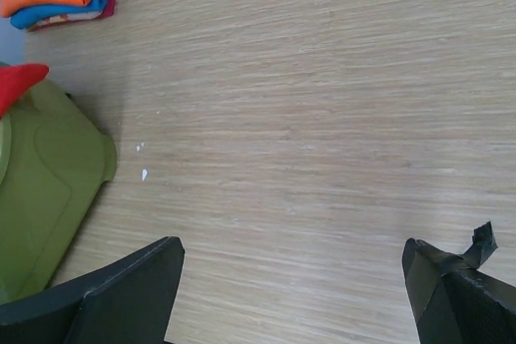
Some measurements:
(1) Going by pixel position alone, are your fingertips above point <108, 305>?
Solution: Yes.
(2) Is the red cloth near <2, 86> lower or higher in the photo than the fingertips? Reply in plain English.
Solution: In the photo, the red cloth near <2, 86> appears higher than the fingertips.
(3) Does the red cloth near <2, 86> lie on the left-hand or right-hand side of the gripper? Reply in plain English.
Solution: Relative to my fingers, the red cloth near <2, 86> is on my left.
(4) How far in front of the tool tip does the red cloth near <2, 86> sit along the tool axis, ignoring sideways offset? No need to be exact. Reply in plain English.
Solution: Only counting the approach direction, the red cloth near <2, 86> is forward of the fingertip plane by 0.28 m.
